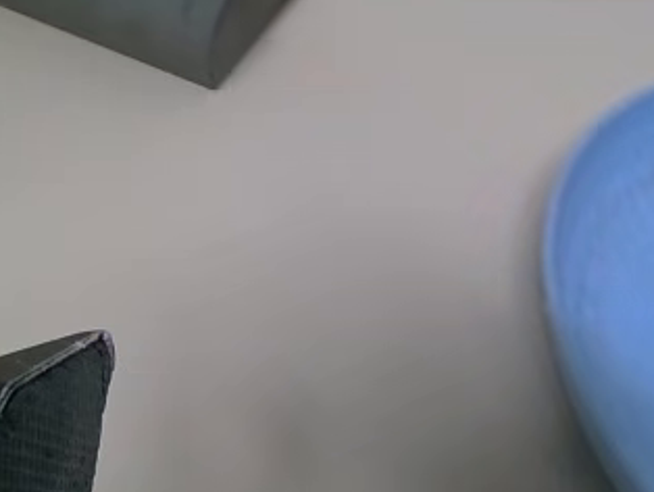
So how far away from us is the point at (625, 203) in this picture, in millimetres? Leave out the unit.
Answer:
224
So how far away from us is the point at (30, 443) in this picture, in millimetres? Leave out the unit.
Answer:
75
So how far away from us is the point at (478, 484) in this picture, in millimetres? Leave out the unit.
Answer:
172
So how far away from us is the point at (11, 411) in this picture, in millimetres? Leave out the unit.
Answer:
71
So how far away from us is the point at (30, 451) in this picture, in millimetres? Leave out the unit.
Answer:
75
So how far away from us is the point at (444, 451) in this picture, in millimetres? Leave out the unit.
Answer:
176
